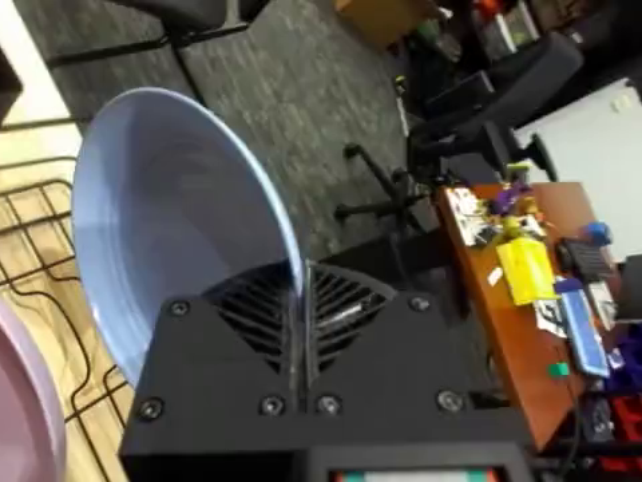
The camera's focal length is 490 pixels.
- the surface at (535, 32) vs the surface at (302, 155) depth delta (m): 0.9
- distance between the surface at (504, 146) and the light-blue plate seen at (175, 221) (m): 2.0
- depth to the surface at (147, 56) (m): 1.7
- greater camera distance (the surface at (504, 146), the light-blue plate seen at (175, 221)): surface at (504, 146)
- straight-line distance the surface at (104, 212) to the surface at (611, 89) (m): 3.3
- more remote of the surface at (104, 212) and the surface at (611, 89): surface at (611, 89)
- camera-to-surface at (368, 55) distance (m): 3.1
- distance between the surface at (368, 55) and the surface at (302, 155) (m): 1.2
